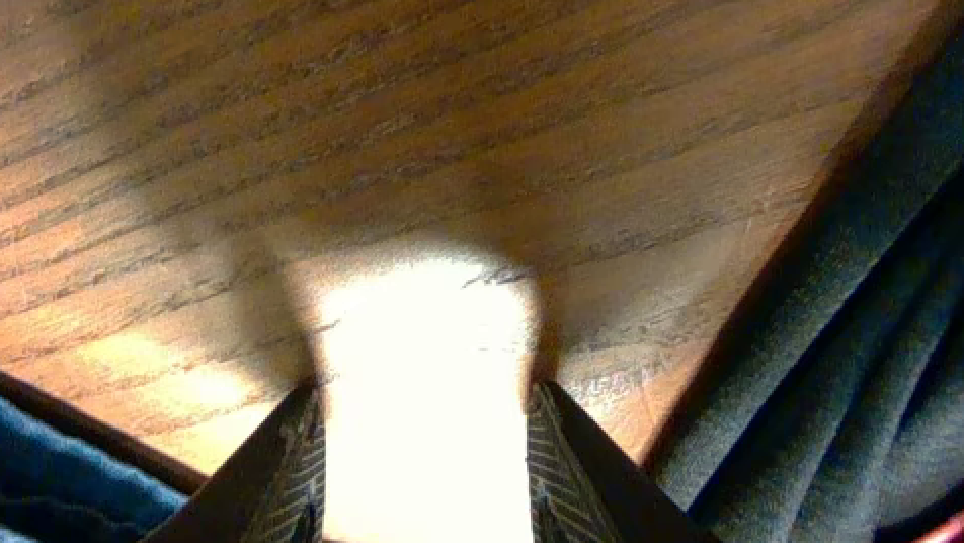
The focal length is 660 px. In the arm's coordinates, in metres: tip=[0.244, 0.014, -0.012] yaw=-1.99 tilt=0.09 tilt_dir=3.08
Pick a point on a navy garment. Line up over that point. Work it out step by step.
Navy garment: at (884, 363)
Going straight down, the gripper lands at: (419, 415)
Offset right in the image: about 0.056 m
Offset up in the image: about 0.022 m
Image right, in the arm's axes = (cos(yaw), sin(yaw)) = (cos(-1.99), sin(-1.99)) = (-0.407, -0.913)
Image up, in the arm's axes = (-sin(yaw), cos(yaw)) = (0.913, -0.407)
Move = offset right * image right + offset up * image up = 0.056 * (-0.407, -0.913) + 0.022 * (0.913, -0.407) = (-0.003, -0.060) m
Goal = tip + move = (0.244, 0.014) + (-0.003, -0.060) = (0.241, -0.046) m
Length of the move = sqrt((-0.003)^2 + (-0.060)^2) = 0.060 m
Lined up before moving (within 0.02 m)? 0.060 >= 0.02, so no
